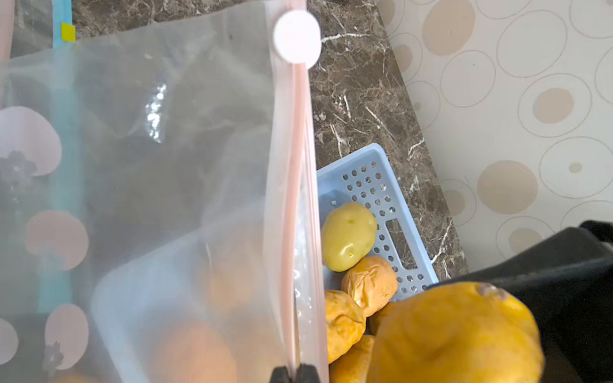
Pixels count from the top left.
[request] I want to know how far the spot at pixel 543,254 is from the camera.
[reply] 0.143 m
[request] Give me the depth of the spot at pixel 483,298.
[reply] 0.112 m
[request] Going by depth from the camera, is the spot at pixel 577,34 the nearer one relative to the spot at pixel 445,302?
[reply] no
[request] Which lies at a shorter distance from the camera: the spot at pixel 339,145 or the spot at pixel 594,304?
[reply] the spot at pixel 594,304
[request] What is the Euclidean distance between the spot at pixel 483,298 and the spot at pixel 594,304?
[reply] 0.072 m
[request] From this vantage point, how far off is the spot at pixel 588,306?
[reply] 0.144 m
